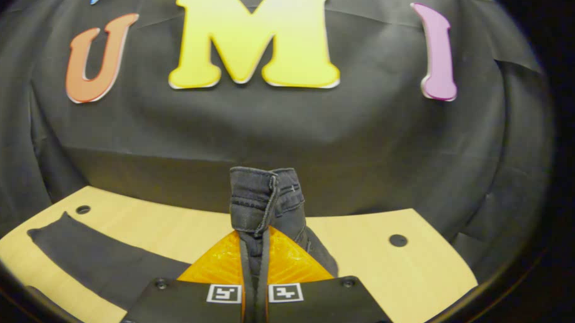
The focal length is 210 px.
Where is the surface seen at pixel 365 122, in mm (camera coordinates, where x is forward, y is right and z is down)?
(494, 210, -112)

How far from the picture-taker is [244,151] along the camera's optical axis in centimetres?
49.9

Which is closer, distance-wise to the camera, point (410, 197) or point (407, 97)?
point (407, 97)

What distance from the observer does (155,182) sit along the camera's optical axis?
514mm

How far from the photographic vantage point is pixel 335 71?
0.429 m

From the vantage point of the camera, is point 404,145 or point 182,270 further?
point 404,145

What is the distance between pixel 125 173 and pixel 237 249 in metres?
0.613

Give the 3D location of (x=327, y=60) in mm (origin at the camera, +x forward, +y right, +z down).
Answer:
(418, 106, -270)

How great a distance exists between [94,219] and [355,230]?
0.798m

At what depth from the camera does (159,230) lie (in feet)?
1.435

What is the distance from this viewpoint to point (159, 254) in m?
0.345

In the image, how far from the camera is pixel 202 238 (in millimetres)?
446

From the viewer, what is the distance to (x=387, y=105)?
0.480 metres

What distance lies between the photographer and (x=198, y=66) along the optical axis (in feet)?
1.302

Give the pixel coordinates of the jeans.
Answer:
(95, 257)

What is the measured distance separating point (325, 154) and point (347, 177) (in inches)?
4.64

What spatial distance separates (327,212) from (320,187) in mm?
116

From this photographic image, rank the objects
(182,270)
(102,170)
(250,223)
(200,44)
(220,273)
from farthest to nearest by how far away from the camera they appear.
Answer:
(102,170) > (200,44) > (182,270) > (250,223) > (220,273)
